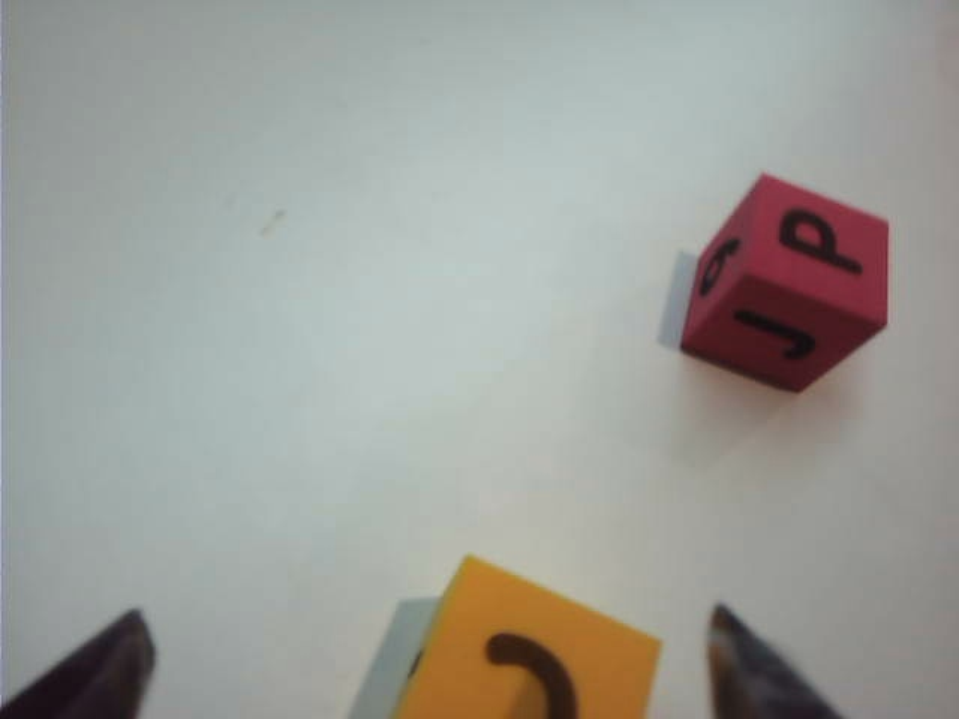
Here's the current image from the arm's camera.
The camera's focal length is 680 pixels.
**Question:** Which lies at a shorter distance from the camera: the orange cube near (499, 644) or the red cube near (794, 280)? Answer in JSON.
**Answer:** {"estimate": "orange cube"}

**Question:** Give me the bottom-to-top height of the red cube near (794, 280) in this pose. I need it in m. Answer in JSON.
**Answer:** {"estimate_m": 0.051}

